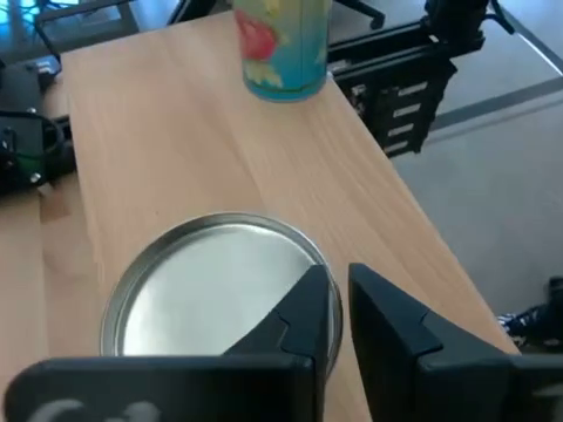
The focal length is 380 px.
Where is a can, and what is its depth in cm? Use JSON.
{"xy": [283, 25], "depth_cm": 22.6}
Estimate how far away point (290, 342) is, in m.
0.063
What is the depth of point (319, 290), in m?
0.087
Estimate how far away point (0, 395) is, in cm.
31.6
